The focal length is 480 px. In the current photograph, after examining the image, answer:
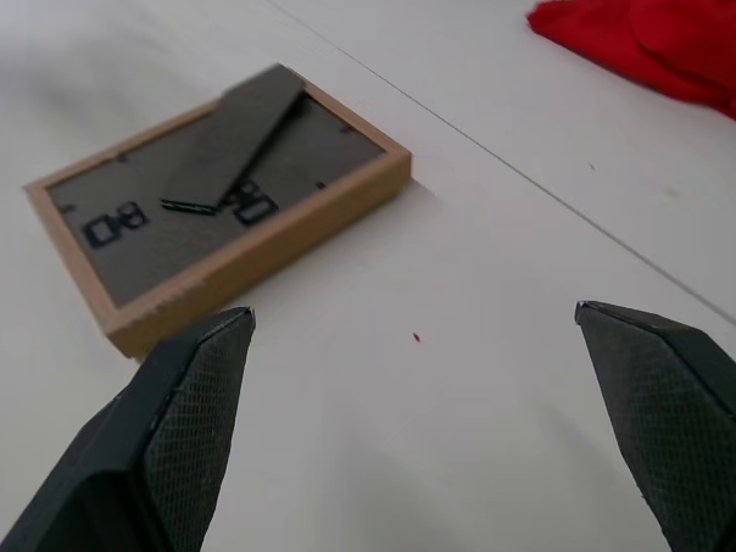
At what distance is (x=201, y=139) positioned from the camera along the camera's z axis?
0.270 meters

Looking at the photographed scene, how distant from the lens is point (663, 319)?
0.083 meters

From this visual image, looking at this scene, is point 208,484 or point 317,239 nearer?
point 208,484

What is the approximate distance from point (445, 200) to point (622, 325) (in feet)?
0.594

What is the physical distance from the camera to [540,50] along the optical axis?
35.3cm

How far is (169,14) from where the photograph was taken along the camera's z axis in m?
0.406

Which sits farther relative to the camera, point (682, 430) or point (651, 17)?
point (651, 17)

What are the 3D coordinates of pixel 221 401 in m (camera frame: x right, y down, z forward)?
(-0.025, 0.021, 0.082)

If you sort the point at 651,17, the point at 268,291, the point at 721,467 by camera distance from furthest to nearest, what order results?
the point at 651,17 → the point at 268,291 → the point at 721,467

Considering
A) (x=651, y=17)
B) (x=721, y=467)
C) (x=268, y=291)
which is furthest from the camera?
(x=651, y=17)

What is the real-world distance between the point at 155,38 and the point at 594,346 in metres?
0.413

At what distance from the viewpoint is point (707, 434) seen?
0.063 meters

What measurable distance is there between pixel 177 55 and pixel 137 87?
0.047m

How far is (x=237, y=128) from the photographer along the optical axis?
272 mm

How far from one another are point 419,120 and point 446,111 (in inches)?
0.80

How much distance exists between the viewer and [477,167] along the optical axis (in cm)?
27.6

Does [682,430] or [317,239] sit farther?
[317,239]

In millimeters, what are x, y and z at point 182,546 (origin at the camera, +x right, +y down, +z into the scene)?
(-26, 37, 66)

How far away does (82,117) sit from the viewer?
1.053 ft

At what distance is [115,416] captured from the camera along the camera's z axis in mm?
62

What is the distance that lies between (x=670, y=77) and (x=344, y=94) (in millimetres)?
213

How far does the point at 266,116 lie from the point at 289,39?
0.425 ft

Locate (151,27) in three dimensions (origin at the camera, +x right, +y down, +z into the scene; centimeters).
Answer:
(-17.9, -20.6, 39.4)
